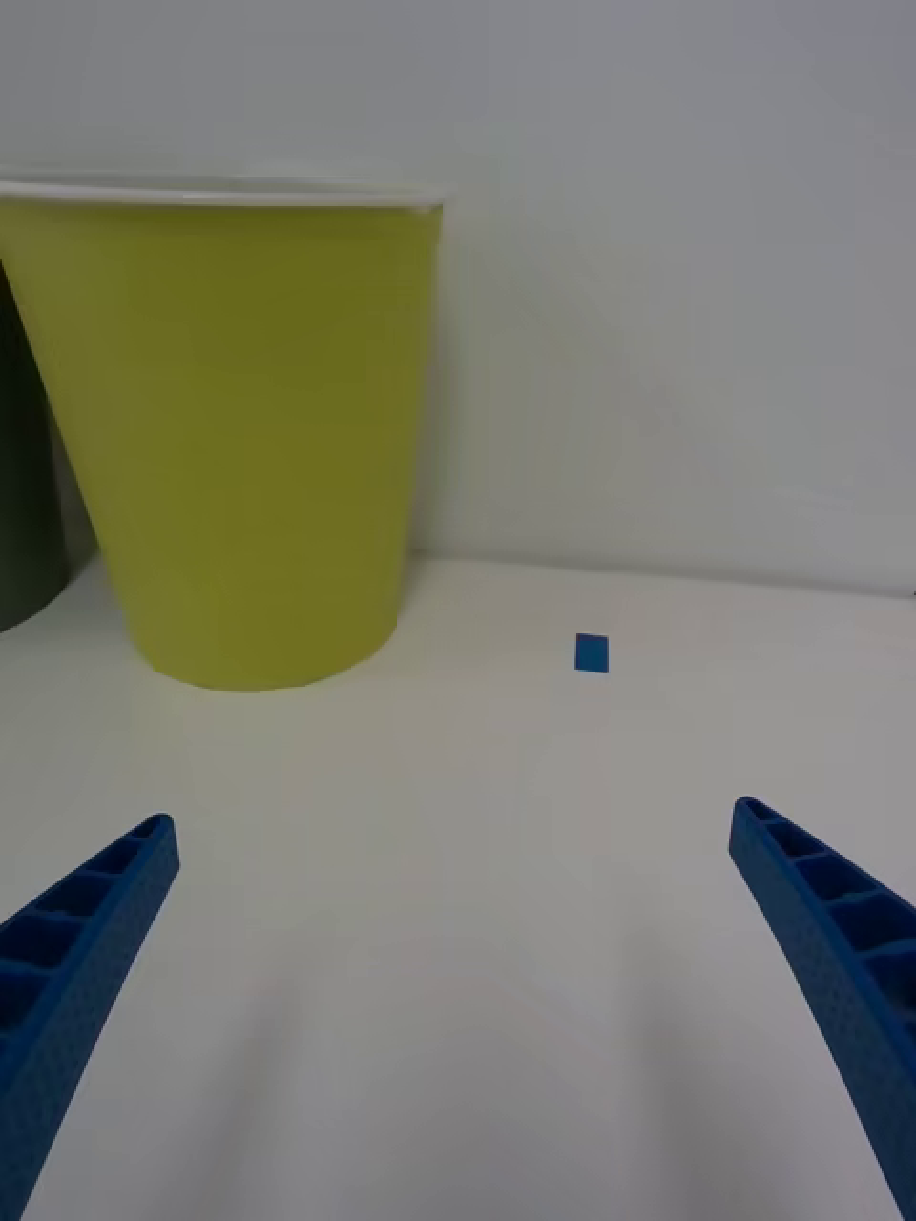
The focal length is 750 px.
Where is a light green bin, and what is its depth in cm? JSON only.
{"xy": [256, 420], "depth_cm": 30.5}
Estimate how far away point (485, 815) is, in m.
0.32
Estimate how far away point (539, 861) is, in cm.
30.2
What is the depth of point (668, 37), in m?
0.37
